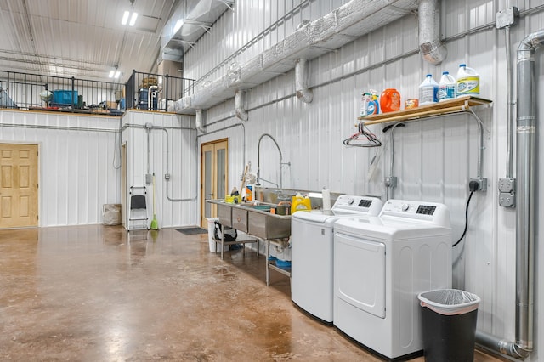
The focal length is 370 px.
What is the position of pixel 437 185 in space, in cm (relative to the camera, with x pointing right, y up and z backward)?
(141, -4, -316)

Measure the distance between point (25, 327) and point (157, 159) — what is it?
5884 mm

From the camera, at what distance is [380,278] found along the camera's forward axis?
2602mm

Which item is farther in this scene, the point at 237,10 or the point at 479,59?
the point at 237,10

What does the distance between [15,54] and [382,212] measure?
1259 centimetres

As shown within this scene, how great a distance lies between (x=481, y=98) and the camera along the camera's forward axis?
8.75 ft

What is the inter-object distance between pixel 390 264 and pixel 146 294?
278cm

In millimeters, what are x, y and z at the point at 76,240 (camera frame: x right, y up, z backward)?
(-3822, -1157, -7266)

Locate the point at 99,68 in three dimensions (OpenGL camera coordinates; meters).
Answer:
(-5.98, 3.89, -12.82)

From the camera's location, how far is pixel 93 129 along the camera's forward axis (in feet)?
30.7

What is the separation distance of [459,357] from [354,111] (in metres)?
2.55

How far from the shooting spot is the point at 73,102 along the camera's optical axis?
9281 millimetres

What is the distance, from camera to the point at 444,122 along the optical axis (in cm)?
312

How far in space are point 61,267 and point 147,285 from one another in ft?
5.47

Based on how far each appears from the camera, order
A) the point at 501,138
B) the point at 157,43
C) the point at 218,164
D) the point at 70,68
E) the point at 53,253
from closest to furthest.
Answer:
the point at 501,138, the point at 53,253, the point at 218,164, the point at 157,43, the point at 70,68

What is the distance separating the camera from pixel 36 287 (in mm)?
4293

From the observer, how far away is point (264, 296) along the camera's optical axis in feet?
13.3

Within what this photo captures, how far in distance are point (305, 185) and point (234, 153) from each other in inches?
99.1

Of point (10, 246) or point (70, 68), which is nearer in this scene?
point (10, 246)

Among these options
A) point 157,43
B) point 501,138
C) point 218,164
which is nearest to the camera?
point 501,138

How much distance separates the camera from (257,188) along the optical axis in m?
6.10

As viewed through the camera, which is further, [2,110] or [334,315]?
[2,110]

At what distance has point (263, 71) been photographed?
5234 mm
